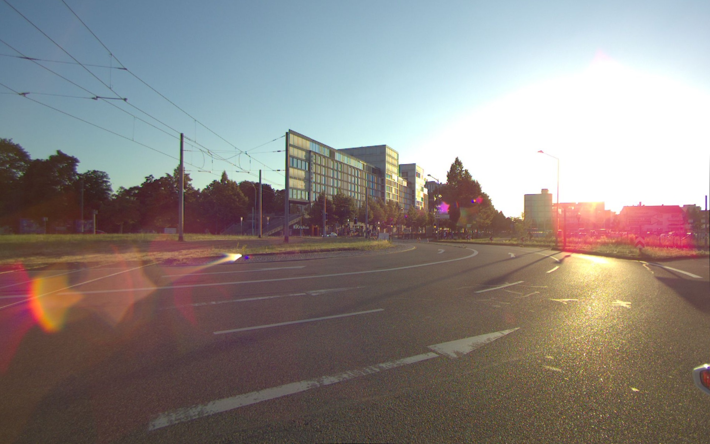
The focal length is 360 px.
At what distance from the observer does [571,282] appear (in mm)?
9635

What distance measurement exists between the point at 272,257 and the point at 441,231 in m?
56.2

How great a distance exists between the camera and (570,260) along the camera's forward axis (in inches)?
634

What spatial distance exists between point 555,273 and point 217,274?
1007 cm

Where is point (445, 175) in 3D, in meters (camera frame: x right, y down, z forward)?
(17.12, -9.22, 71.09)

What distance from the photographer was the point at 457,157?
231ft

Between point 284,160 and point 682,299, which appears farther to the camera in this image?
point 284,160

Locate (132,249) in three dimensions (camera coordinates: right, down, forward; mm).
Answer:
(-10535, 1129, 17009)

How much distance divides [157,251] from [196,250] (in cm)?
159

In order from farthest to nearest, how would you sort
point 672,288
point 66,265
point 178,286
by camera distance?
point 66,265 > point 672,288 > point 178,286

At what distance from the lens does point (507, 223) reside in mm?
69576

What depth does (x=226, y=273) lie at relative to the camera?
33.2ft

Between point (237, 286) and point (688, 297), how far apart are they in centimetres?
994

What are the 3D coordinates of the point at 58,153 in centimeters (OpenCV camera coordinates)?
(-5685, -1300, 6931)

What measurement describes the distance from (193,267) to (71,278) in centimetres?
296

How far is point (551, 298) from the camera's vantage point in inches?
293

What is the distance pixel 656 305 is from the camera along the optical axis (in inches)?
278

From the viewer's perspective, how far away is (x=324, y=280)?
9273 millimetres

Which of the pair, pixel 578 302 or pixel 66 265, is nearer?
pixel 578 302

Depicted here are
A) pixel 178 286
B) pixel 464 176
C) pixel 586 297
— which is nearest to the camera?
pixel 586 297

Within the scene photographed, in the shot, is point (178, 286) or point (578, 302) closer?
point (578, 302)

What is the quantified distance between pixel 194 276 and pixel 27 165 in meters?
84.8

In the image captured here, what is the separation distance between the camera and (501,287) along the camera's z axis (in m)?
8.76
